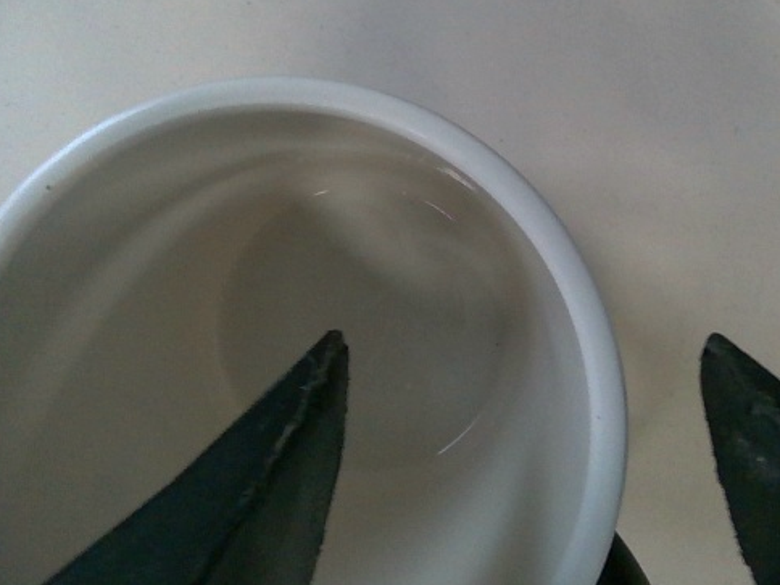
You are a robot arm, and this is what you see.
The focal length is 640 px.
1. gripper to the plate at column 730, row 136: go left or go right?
right
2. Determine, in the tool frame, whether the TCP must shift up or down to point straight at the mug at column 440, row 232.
down
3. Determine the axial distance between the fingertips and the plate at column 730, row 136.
~8.8 centimeters
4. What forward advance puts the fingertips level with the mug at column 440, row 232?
~6.9 centimeters
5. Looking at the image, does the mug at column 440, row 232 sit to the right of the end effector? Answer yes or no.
no
